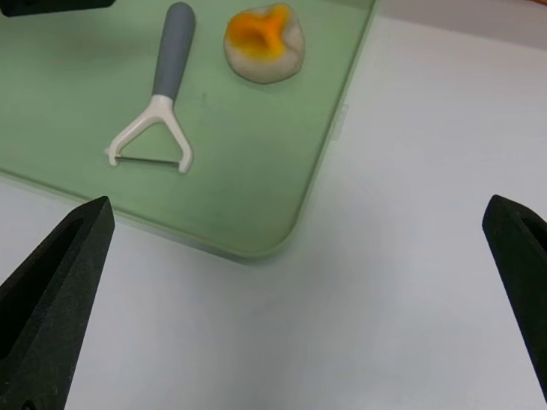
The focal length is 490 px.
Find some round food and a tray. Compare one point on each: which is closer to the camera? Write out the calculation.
Round food: pixel (262, 36), depth ≈ 34.3 cm
Tray: pixel (22, 88), depth ≈ 41.6 cm
Compare the depths: 34.3 < 41.6
Closer to the camera: round food
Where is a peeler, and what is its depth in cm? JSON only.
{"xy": [179, 19], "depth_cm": 38.6}
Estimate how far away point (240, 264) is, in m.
0.345
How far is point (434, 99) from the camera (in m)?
0.358
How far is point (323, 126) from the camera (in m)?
0.363
